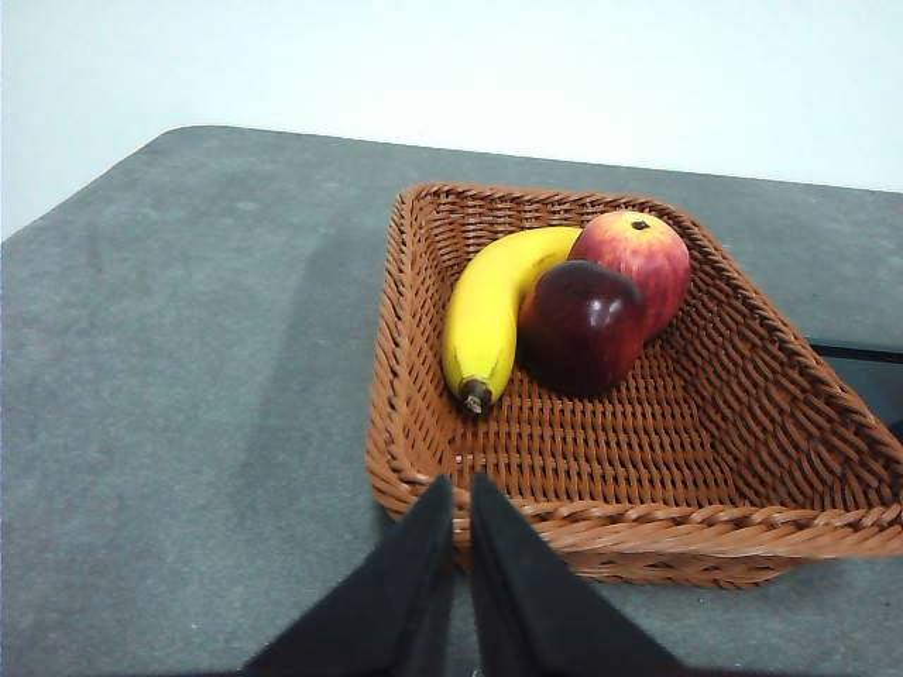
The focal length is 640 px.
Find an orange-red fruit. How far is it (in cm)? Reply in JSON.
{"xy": [635, 255], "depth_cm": 33.8}
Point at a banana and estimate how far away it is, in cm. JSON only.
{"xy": [493, 303], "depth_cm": 32.1}
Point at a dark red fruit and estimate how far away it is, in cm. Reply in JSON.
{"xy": [582, 325], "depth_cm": 30.0}
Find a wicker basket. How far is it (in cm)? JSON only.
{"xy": [423, 351], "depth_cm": 29.3}
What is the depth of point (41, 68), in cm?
63.8
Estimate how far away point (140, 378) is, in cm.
32.5
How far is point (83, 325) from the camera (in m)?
0.361
